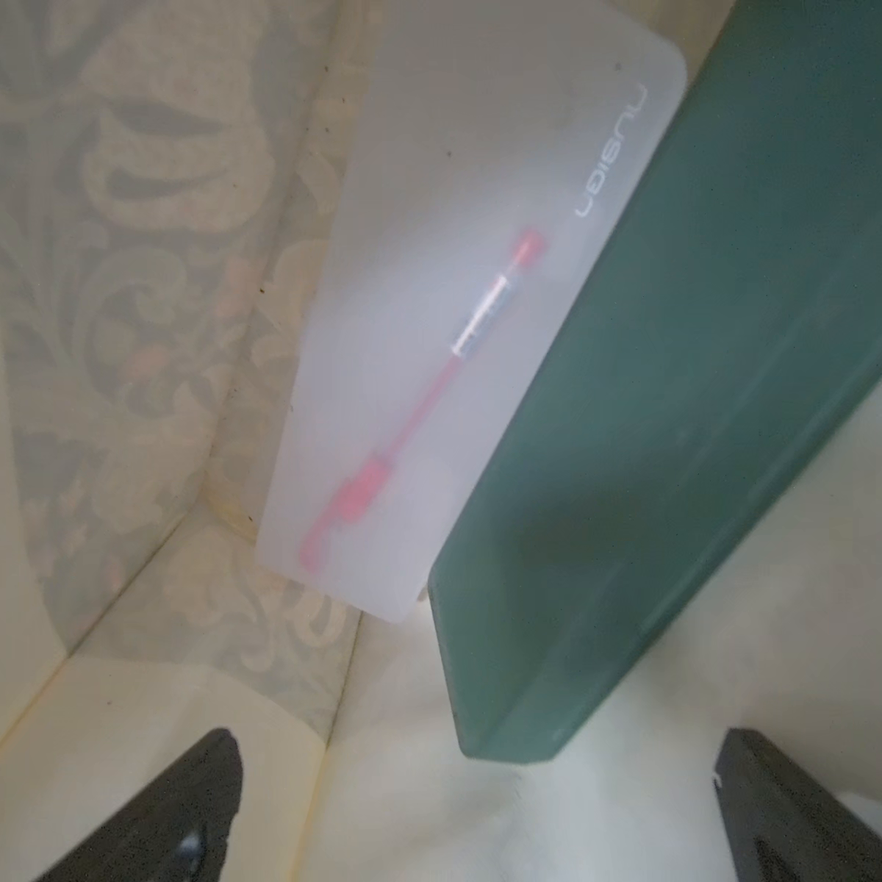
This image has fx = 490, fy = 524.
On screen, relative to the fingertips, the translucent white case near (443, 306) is higher.
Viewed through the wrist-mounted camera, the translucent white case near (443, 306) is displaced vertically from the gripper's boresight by 62 mm up.
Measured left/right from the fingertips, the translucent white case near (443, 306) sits 12 mm to the left.
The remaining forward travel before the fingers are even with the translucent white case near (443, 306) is 81 mm.
